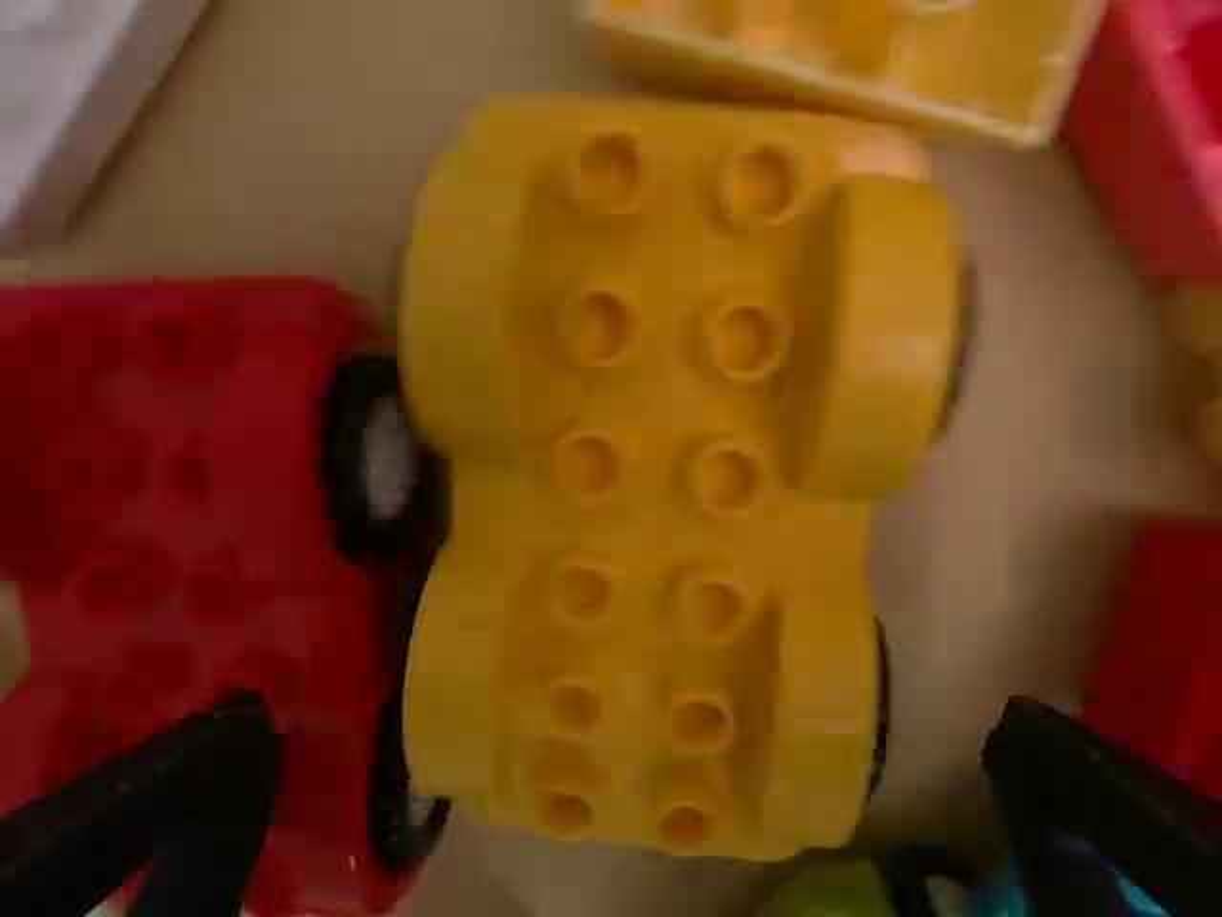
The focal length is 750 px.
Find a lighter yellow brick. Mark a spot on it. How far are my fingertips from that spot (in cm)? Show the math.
Where the fingertips would meet: at (631, 736), depth ≈ 9.5 cm
Lighter yellow brick: at (839, 54), depth ≈ 7.7 cm
Forward = object depth − fingertip depth = 7.7 − 9.5 = -1.8 cm
Right of the fingertips ≈ 2.1 cm
Down from the fingertips ≈ -7.7 cm
Total distance = √(forward² + right² + down²) = √((-1.8)² + 2.1² + (-7.7)²) = 8.2 cm
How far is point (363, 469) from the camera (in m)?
0.090
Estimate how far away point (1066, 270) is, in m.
0.098
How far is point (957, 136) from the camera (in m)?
0.079
